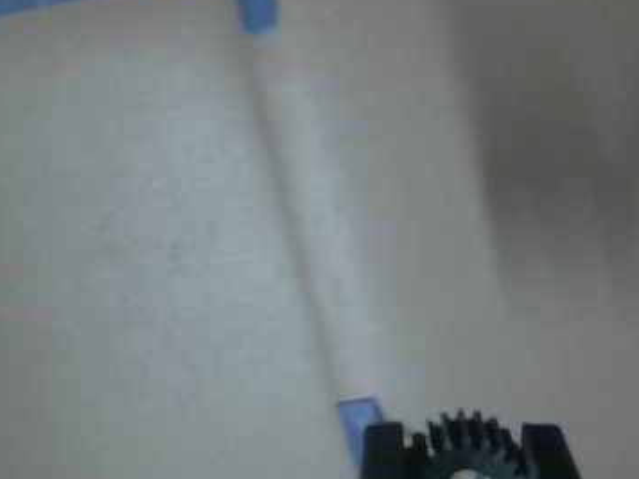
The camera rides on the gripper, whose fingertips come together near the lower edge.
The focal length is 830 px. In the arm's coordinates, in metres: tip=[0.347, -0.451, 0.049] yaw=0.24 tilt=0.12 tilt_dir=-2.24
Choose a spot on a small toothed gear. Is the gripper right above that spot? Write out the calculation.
Small toothed gear: at (465, 465)
Where the gripper would land: (466, 354)
Offset right in the image ≈ 0.001 m
Offset up in the image ≈ 0.014 m, ignoring height (the point only appears below the landing spot because of the viewpoint)
Image right, in the arm's axes = (cos(yaw), sin(yaw)) = (cos(0.24), sin(0.24)) = (0.971, 0.238)
Image up, in the arm's axes = (-sin(yaw), cos(yaw)) = (-0.238, 0.971)
Move = offset right · image right + offset up · image up = 0.001 · (0.971, 0.238) + 0.014 · (-0.238, 0.971) = (-0.002, 0.014) m
Goal = tip + move = (0.347, -0.451) + (-0.002, 0.014) = (0.345, -0.437) m
Distance to move = √((-0.002)² + 0.014²) = 0.014 m
Lined up (within 0.02 m)? 0.014 < 0.02, so yes
